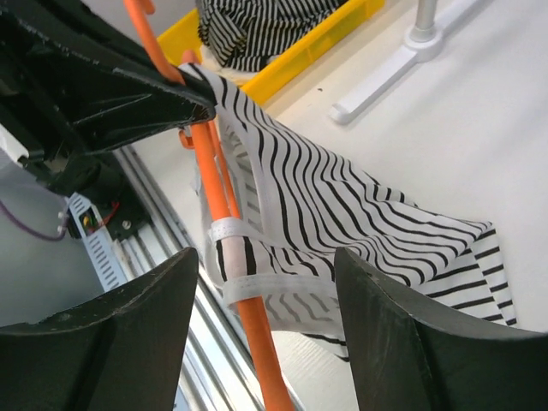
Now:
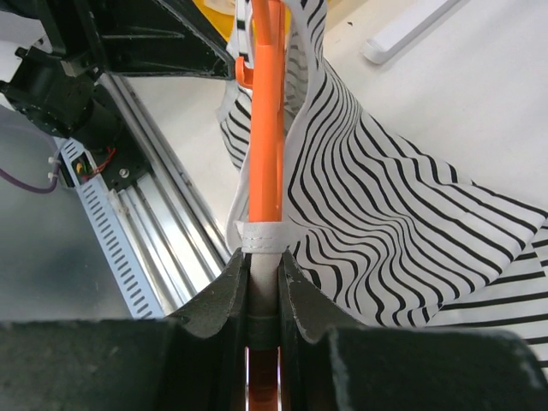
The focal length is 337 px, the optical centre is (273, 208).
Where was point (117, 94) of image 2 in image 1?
[121, 155]
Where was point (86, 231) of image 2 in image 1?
[91, 278]
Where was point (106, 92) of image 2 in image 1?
[111, 154]
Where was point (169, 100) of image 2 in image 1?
[167, 158]
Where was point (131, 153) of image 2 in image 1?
[133, 206]
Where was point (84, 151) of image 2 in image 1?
[90, 206]
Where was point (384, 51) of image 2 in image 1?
[348, 113]
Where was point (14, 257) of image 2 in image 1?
[24, 304]
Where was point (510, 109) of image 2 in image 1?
[455, 158]
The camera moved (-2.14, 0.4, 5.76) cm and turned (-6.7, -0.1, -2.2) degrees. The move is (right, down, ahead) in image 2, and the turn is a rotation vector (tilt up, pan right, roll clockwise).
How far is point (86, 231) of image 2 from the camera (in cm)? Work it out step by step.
In image 1: (91, 278)
Lens distortion: small
Without the rotation = (91, 278) rotated by (6.7, 0.1, 2.2) degrees = (93, 231)
Disparity in x = 93 − 86 = 7 px, too small to triangulate
Depth ≈ 47.5 cm
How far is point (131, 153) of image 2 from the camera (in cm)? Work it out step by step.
In image 1: (133, 206)
Lens distortion: small
Without the rotation = (133, 206) rotated by (6.7, 0.1, 2.2) degrees = (133, 161)
Disparity in y = 161 − 153 = 8 px, too small to triangulate
Depth ≈ 48.8 cm
